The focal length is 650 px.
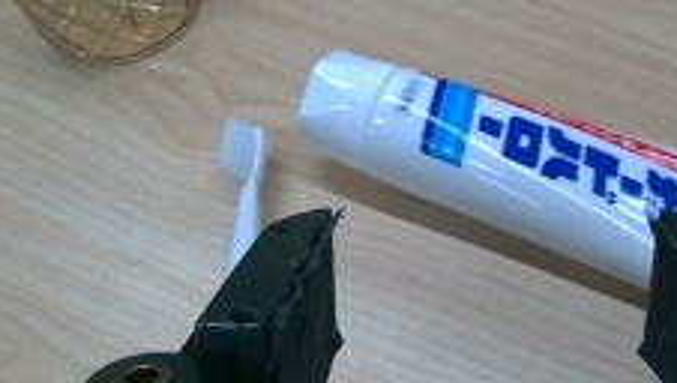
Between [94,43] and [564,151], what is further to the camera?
[94,43]

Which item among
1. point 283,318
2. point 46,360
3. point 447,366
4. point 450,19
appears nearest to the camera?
point 283,318

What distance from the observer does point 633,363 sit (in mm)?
187

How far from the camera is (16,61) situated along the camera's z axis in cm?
30.9

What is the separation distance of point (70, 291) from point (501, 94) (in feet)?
0.568

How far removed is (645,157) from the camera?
0.200 m

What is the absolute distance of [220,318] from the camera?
7.3 centimetres

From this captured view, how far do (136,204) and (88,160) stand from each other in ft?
0.107

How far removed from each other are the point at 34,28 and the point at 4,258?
0.396 feet

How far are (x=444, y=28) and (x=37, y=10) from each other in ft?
0.535

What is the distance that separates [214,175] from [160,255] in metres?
0.036

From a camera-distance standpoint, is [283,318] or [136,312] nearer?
[283,318]

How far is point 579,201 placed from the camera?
0.192m

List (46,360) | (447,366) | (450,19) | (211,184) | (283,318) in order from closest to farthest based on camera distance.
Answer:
1. (283,318)
2. (447,366)
3. (46,360)
4. (211,184)
5. (450,19)

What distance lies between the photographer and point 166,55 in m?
0.296

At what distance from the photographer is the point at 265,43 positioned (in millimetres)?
291

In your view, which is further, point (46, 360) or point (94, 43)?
point (94, 43)

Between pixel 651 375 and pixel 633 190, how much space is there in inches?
2.27

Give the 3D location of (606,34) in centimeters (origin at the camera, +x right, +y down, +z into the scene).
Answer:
(11.3, -6.6, 26.3)

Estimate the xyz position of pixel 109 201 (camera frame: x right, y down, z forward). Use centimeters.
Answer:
(-8.3, 0.4, 25.7)

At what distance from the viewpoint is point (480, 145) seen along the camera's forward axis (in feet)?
0.661

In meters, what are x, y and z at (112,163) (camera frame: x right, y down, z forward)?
(-0.085, -0.011, 0.267)

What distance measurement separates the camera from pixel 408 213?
0.758ft
